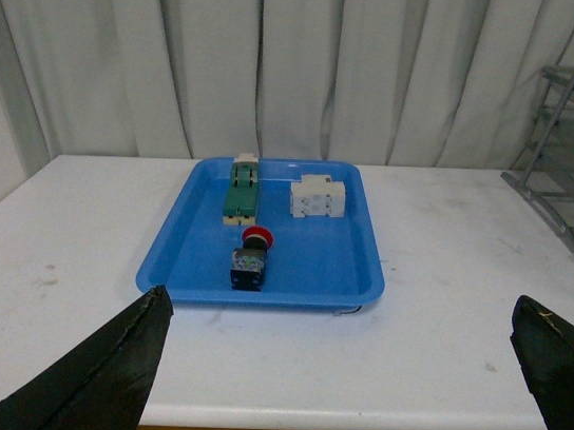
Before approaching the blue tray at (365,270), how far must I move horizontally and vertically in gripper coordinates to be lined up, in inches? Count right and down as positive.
2.8, 9.2
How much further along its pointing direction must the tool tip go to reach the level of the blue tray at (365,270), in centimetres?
29.7
